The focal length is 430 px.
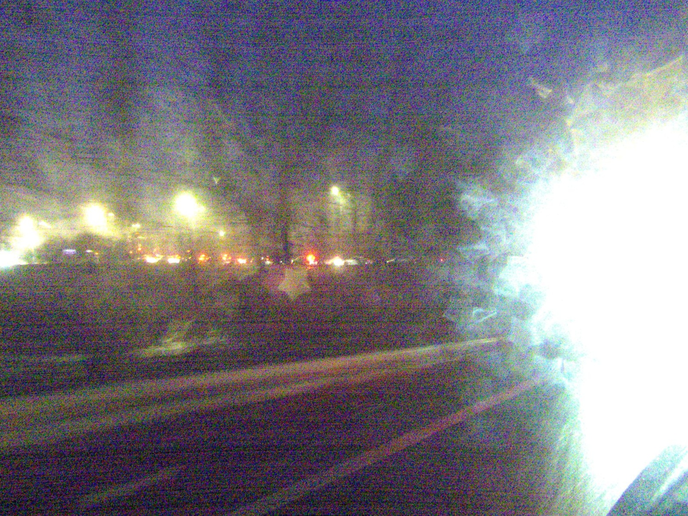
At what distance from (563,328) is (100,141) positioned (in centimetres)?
874

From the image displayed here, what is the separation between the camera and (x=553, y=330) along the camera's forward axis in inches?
316

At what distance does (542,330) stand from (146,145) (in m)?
7.75

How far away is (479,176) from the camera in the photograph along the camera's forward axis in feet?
44.9

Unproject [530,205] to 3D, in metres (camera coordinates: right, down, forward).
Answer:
(7.20, -1.97, 16.99)

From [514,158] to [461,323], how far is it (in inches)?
415

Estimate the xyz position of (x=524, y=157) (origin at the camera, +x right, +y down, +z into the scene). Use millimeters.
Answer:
(7083, -3800, 17218)

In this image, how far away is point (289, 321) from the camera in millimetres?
9477

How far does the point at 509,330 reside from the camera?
8972 mm

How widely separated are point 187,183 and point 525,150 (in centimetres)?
1378

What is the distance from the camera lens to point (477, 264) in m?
14.2

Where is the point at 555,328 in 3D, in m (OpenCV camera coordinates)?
(4.15, 1.33, 8.67)

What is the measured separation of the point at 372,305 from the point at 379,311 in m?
1.25

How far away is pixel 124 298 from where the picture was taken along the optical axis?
9300 mm

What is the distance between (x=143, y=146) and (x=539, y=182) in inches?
617

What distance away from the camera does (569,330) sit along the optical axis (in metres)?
8.63

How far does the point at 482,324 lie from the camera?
31.0ft

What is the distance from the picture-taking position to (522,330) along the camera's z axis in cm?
855
